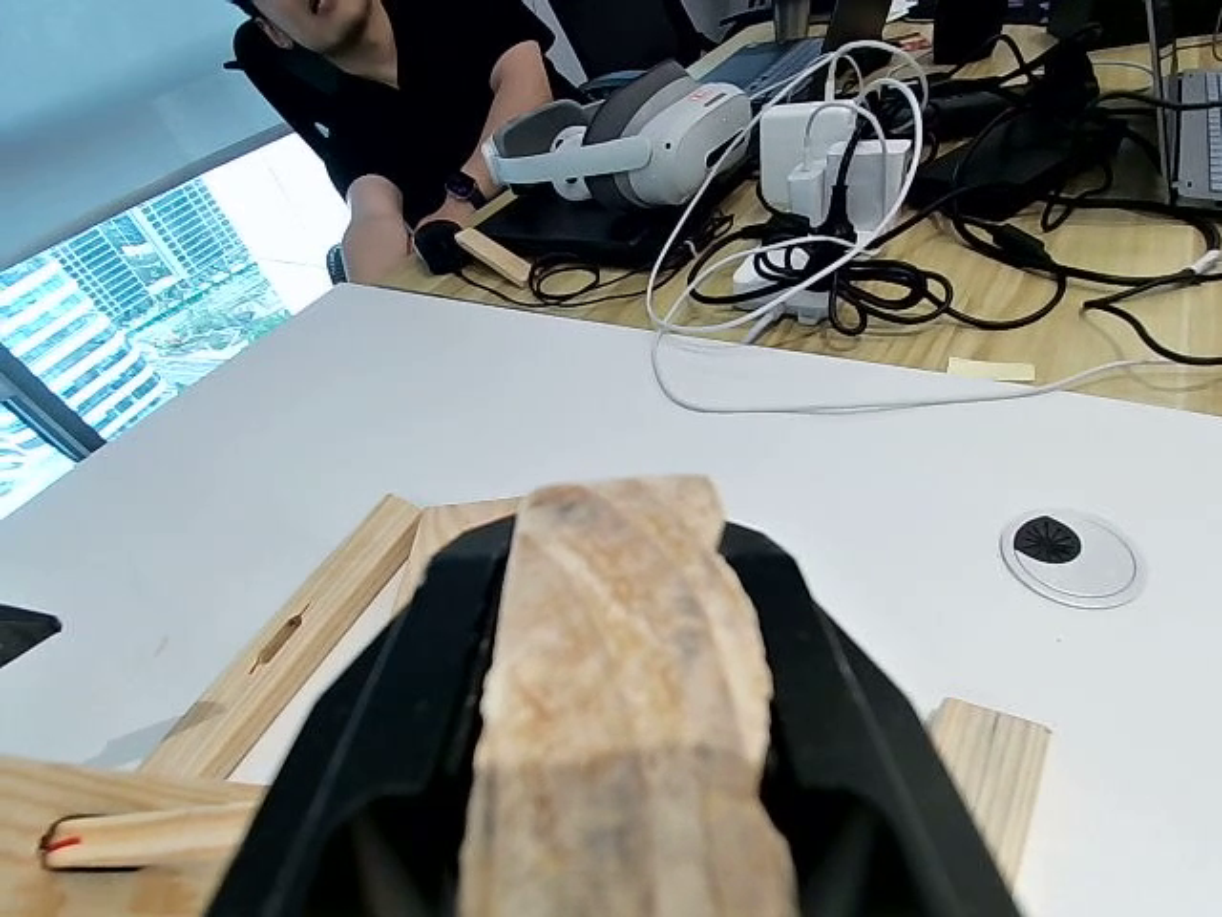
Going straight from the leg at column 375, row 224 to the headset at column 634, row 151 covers 43.0 cm.
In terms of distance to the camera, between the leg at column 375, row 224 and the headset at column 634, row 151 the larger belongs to the leg.
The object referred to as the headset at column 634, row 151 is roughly 22.6 cm long.
